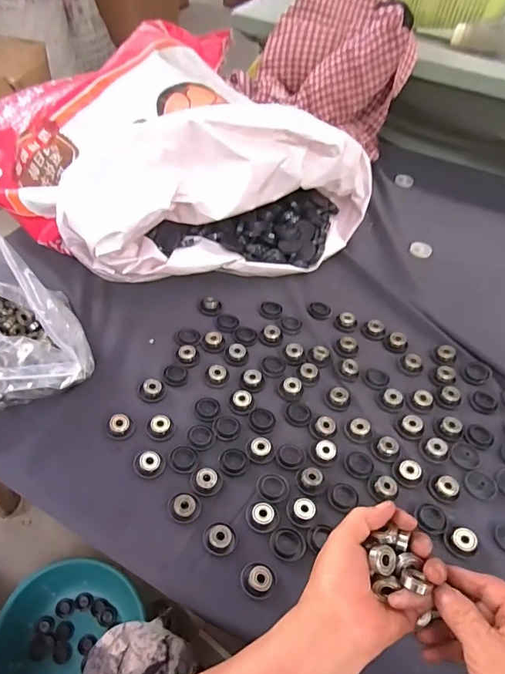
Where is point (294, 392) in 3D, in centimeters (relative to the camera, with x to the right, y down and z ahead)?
(4.9, 7.3, 54.6)

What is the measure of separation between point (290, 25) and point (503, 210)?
511 mm

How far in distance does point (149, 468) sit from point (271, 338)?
25.4cm

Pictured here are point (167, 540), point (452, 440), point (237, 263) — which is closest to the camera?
point (167, 540)

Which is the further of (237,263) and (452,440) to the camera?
(237,263)

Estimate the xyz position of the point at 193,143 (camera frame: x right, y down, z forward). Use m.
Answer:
(-0.076, -0.224, 0.570)

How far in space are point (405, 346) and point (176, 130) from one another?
1.313ft

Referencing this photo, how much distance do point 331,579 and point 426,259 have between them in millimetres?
608

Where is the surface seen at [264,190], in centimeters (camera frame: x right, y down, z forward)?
(1.1, -18.5, 62.9)

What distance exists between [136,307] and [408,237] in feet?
1.589

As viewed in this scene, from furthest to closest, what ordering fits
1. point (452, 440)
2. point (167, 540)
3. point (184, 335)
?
point (184, 335) → point (452, 440) → point (167, 540)

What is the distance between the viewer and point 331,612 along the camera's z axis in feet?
0.949

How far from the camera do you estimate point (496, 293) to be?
75.5 cm

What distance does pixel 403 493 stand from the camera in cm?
47.1

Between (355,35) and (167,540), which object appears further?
(355,35)

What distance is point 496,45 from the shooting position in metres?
0.889

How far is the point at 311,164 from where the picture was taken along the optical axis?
654 mm

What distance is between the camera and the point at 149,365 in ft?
1.823

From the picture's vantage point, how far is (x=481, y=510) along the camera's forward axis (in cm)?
47.6

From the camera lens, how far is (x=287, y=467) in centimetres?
47.7

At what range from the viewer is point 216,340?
0.587m

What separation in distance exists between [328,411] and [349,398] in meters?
0.031

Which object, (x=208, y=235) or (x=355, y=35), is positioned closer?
(x=208, y=235)
